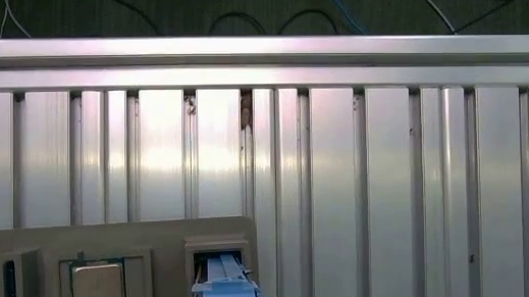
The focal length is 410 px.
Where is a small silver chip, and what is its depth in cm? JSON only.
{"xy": [97, 282], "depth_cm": 26.1}
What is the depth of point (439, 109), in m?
0.287
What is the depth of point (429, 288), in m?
0.284
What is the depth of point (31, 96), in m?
0.283
